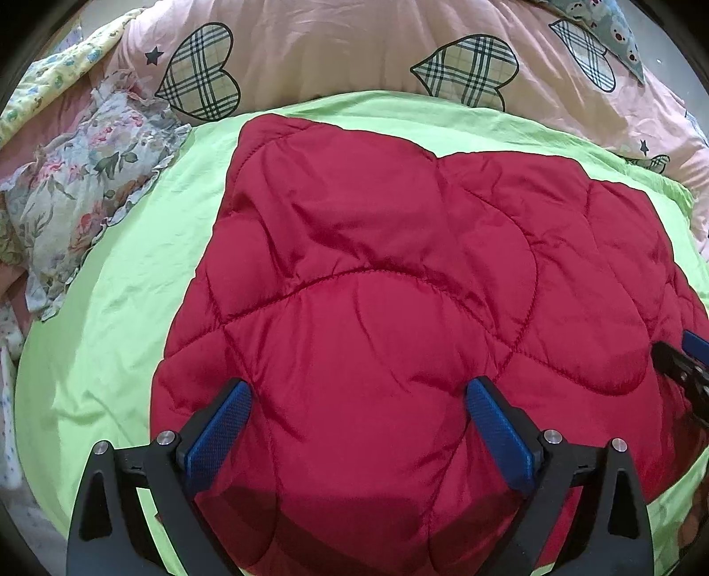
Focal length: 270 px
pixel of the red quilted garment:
(399, 288)
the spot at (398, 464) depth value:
0.088 meters
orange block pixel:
not in the image
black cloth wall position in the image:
no black cloth wall visible
